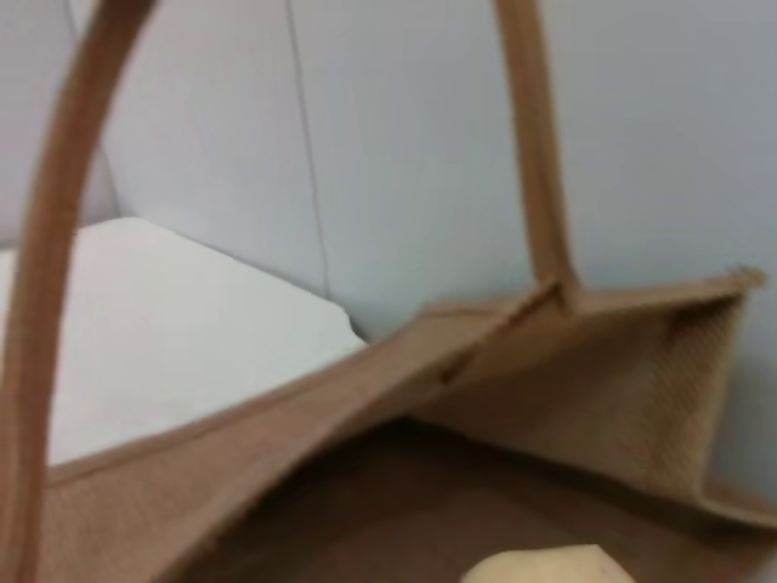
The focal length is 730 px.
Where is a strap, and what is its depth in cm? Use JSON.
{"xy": [522, 41], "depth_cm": 35.4}
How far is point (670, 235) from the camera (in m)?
0.33
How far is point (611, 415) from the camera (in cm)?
34.8
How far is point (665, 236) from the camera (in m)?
0.34
